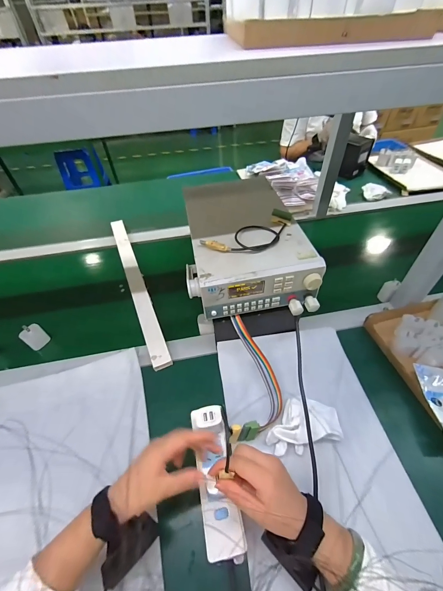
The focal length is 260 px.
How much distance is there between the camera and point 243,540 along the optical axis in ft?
1.151

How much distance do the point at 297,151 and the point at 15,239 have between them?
1.280m

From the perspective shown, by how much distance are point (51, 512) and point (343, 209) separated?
3.518ft

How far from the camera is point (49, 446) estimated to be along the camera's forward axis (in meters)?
0.463

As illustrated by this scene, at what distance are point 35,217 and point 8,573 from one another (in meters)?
1.024

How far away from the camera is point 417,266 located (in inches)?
20.86

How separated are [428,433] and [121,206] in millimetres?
1201

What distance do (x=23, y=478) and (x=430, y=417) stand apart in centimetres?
69.2

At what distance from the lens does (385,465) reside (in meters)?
0.411

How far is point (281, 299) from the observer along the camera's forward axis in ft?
1.564

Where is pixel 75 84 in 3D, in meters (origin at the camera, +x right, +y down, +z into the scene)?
(-0.146, -0.211, 0.262)

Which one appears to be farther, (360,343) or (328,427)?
(360,343)

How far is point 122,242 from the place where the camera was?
80.3cm

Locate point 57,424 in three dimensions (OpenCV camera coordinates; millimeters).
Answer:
(-301, 237, 483)

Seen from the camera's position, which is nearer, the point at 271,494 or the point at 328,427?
the point at 271,494

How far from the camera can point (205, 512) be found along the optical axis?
368 mm

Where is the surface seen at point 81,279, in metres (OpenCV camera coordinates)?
(-0.556, -0.064, 1.044)

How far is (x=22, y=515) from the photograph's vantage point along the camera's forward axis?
0.408 meters

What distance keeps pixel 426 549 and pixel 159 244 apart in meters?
0.833

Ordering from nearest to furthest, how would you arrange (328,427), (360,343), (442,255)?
(328,427) < (442,255) < (360,343)

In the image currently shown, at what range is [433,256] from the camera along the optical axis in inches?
19.45

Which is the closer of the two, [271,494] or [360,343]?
[271,494]

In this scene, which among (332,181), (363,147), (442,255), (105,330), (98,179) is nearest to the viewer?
(442,255)
